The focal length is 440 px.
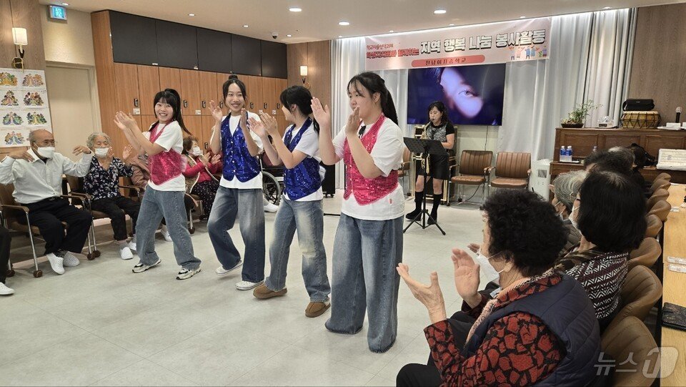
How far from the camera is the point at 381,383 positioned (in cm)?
224

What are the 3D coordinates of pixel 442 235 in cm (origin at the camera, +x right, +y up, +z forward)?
(116, -49, 516)

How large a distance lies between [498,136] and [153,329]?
19.3ft

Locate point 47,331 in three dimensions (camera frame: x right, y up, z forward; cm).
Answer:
(-187, -87, 280)

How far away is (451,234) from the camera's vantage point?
5.20 m

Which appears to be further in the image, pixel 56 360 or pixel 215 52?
pixel 215 52

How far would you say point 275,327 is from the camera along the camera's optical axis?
112 inches

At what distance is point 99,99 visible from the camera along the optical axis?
20.9ft

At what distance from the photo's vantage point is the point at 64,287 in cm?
355

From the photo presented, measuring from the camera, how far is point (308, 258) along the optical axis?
9.73 feet

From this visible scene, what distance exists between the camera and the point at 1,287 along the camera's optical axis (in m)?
3.40

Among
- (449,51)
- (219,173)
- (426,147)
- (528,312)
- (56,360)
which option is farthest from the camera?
(449,51)

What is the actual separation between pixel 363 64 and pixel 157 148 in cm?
534

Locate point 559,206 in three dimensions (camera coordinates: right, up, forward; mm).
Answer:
(1493, -89, 3051)

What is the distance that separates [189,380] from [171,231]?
160 centimetres

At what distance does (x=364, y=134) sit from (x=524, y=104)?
5.23 metres

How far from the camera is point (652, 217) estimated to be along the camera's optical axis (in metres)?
2.60

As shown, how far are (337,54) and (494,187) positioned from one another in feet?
12.4

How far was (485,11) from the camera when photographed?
5.87m

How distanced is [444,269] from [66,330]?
9.57 ft

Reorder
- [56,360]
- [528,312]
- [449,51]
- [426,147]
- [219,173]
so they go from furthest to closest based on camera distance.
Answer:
[449,51], [219,173], [426,147], [56,360], [528,312]

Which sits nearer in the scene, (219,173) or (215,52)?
(219,173)

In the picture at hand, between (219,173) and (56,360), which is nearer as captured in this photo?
(56,360)
